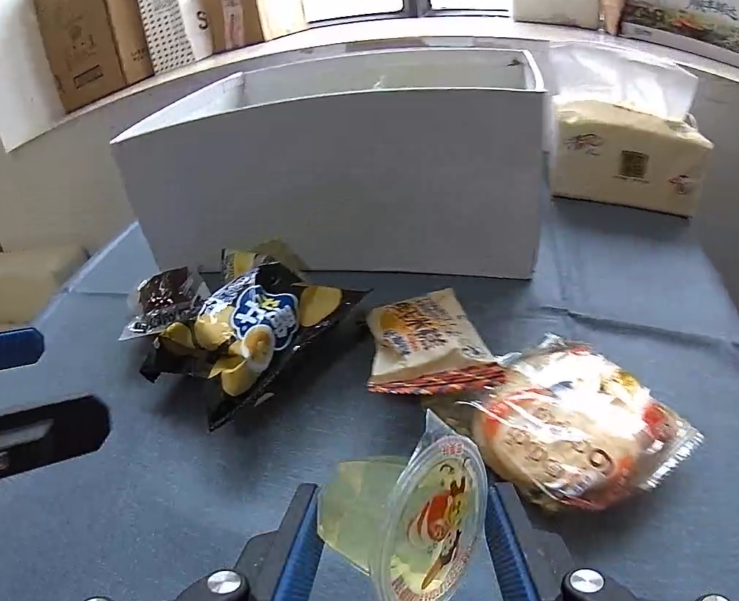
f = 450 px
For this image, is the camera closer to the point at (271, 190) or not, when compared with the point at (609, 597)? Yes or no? No.
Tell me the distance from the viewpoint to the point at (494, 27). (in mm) 525 mm.
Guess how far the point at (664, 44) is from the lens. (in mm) Its depth is about 532 mm.
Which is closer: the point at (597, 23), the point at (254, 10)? Going with the point at (597, 23).
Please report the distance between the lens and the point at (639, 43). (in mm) Roughly 495 mm from the viewpoint.
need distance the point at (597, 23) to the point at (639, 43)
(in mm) roughly 161 mm
